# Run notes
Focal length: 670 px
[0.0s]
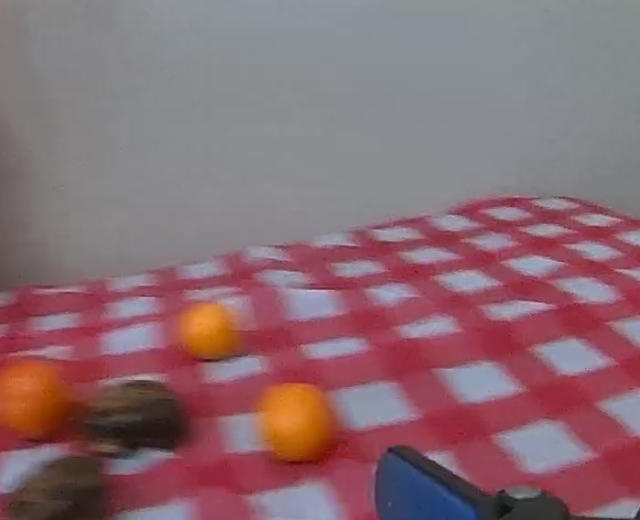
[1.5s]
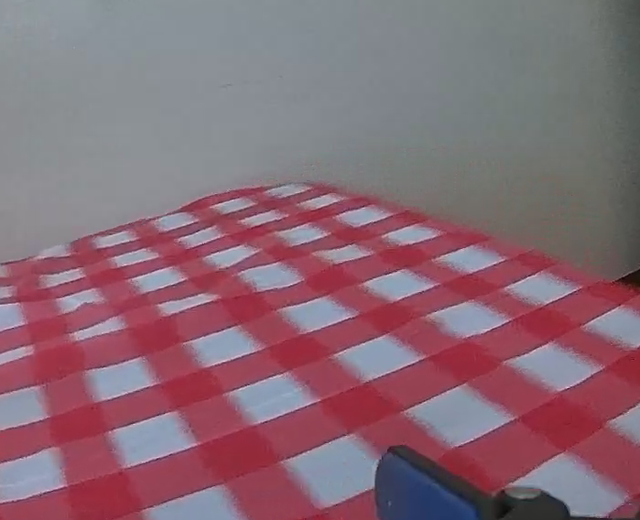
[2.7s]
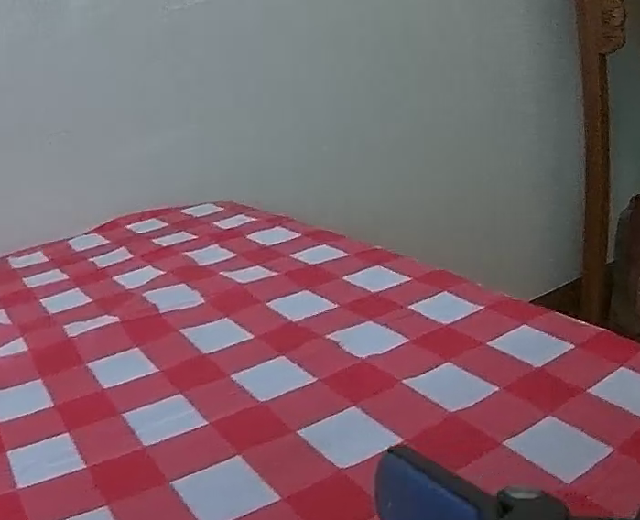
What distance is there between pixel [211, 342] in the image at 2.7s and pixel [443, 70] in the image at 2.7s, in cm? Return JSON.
{"answer_cm": 56.5}

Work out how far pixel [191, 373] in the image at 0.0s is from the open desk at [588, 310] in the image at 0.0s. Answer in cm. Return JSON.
{"answer_cm": 23.4}

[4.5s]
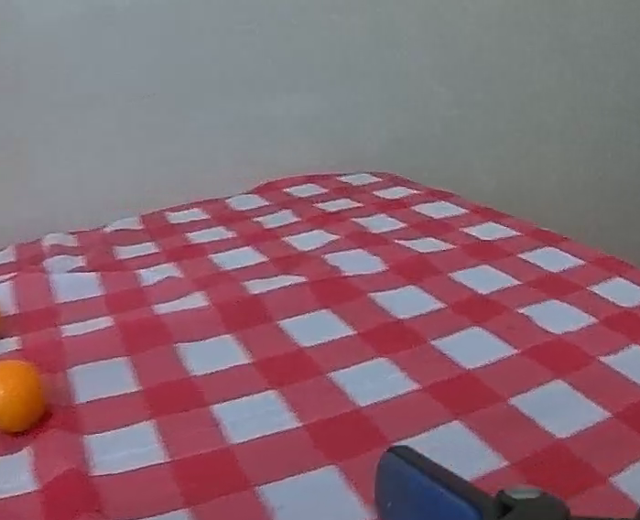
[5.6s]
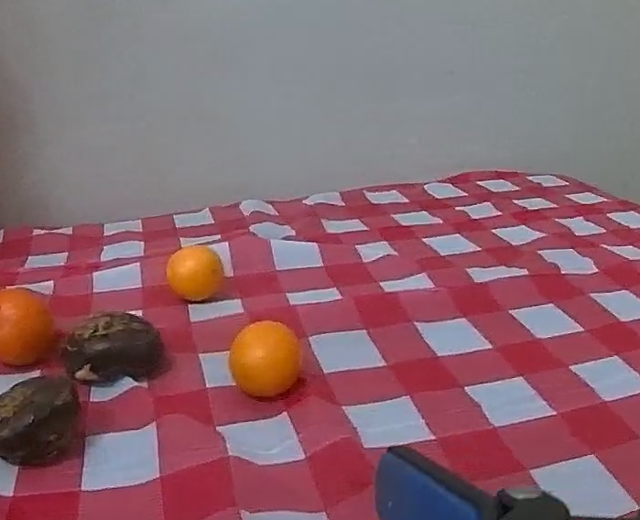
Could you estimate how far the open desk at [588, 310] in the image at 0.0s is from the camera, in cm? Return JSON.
{"answer_cm": 38.4}

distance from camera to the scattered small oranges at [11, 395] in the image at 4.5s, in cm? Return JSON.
{"answer_cm": 26.1}

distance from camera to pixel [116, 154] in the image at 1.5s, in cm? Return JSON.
{"answer_cm": 58.2}

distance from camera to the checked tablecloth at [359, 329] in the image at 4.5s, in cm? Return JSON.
{"answer_cm": 34.9}

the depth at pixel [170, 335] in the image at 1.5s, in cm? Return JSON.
{"answer_cm": 36.9}

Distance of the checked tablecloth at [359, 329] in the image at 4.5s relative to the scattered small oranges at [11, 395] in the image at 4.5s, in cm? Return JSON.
{"answer_cm": 17.4}

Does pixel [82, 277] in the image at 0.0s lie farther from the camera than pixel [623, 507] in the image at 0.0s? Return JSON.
{"answer": true}

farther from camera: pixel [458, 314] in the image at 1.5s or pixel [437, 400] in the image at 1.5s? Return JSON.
{"answer": "pixel [458, 314] in the image at 1.5s"}

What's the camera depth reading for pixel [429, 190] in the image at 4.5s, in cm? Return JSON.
{"answer_cm": 57.6}

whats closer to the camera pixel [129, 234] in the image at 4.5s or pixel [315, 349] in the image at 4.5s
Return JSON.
{"answer": "pixel [315, 349] in the image at 4.5s"}

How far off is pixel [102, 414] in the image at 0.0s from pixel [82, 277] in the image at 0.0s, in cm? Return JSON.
{"answer_cm": 28.6}

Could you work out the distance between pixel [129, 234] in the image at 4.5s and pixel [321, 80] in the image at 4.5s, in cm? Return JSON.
{"answer_cm": 23.9}

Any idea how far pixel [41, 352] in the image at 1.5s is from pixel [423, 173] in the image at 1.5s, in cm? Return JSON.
{"answer_cm": 49.3}

